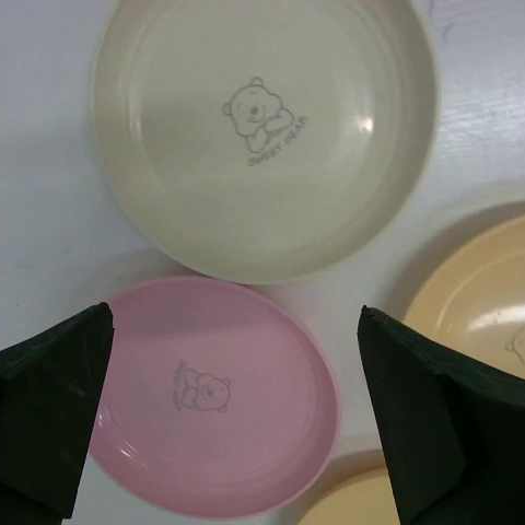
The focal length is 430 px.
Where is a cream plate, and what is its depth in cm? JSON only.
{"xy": [266, 126], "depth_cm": 26.0}
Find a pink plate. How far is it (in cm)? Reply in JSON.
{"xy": [220, 412], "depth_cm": 32.2}
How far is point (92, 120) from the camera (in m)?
0.274
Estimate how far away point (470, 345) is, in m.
0.282
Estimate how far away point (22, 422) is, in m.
0.089
